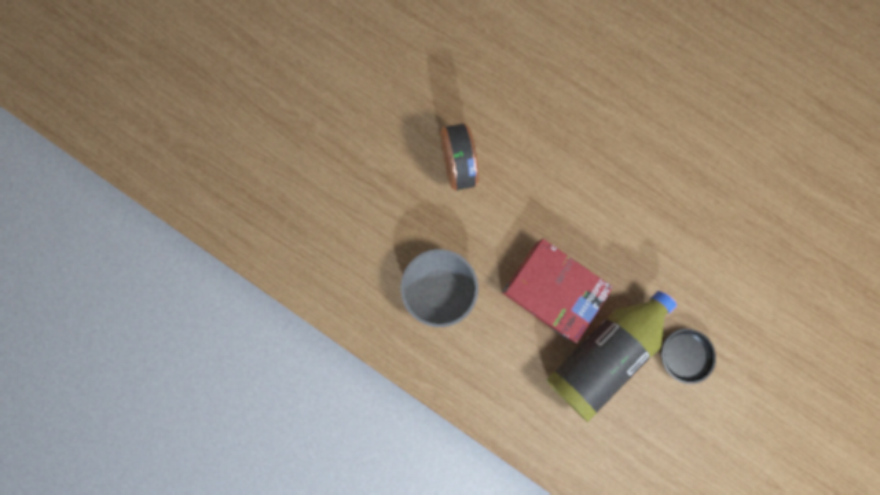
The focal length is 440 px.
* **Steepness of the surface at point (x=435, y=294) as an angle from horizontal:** 0 deg
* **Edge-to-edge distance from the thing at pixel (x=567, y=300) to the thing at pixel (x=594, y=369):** 0.3 inches
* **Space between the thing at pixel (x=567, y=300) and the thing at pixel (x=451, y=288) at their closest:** 1.4 inches
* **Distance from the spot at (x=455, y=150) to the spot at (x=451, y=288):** 7.4 inches
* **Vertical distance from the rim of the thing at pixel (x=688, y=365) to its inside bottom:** 0.4 inches
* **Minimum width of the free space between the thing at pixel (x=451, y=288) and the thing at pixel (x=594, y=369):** 5.2 inches
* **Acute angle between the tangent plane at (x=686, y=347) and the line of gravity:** 90 deg
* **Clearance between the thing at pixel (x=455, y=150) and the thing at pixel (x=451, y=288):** 3.2 inches
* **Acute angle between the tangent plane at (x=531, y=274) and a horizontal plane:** 1 deg
